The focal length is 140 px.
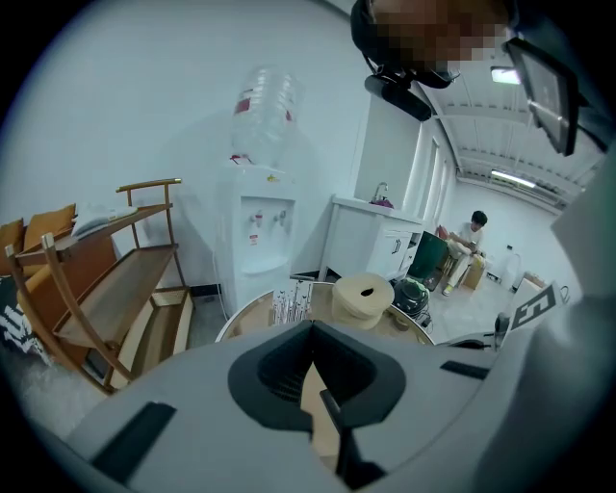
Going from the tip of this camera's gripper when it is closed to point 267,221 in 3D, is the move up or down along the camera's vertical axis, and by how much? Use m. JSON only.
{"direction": "up", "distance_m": 0.154}

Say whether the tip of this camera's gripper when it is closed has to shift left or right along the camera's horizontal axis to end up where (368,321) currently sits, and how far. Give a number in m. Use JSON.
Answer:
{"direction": "right", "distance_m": 0.146}

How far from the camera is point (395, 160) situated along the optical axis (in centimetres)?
142.9

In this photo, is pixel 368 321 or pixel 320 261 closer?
pixel 368 321

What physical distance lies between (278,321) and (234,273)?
293 mm

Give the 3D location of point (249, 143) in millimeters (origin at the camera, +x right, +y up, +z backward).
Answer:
(-226, 389, -458)

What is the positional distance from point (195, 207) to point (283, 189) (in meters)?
0.577

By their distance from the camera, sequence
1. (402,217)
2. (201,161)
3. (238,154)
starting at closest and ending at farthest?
(238,154) → (201,161) → (402,217)

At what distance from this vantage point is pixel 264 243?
0.602 m

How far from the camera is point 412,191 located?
1865 millimetres

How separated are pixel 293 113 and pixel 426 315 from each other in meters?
1.695

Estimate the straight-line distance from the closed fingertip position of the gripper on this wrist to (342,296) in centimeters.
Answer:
25.9

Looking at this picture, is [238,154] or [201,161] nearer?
[238,154]

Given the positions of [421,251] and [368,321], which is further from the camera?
[421,251]

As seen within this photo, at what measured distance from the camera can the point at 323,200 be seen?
3.642 ft

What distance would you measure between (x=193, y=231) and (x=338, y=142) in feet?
3.901

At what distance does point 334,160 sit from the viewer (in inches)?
40.02

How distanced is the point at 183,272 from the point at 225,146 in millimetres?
824

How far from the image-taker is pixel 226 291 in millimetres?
656

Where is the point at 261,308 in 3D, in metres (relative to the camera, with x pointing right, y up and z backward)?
(-0.145, -0.185, -0.404)

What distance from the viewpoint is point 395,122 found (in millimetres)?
1212

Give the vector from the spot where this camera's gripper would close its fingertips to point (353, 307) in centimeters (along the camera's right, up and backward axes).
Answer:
(9.6, -9.0, -21.1)

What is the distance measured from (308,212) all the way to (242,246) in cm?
66.4

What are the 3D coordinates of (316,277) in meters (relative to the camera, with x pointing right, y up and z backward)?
(0.061, -0.299, -1.379)

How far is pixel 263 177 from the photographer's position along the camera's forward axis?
47.0 centimetres

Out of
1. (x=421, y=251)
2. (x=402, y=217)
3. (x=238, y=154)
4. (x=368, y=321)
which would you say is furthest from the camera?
(x=421, y=251)

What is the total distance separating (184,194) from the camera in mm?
639
